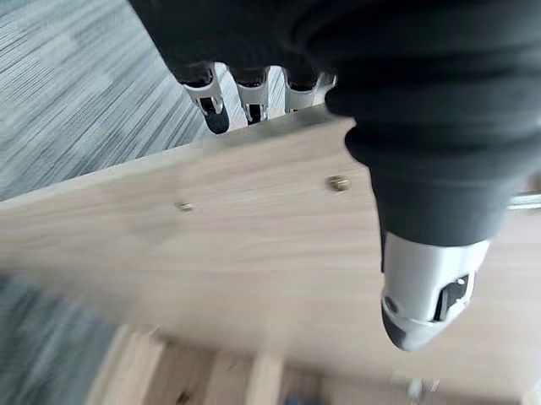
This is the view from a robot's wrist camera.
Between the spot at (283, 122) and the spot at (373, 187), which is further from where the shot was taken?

the spot at (283, 122)

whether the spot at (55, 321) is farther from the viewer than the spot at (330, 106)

yes

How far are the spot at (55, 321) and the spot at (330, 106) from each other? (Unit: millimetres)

770 mm

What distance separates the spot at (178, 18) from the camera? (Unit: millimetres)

68 mm

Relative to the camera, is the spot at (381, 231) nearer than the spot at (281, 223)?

yes

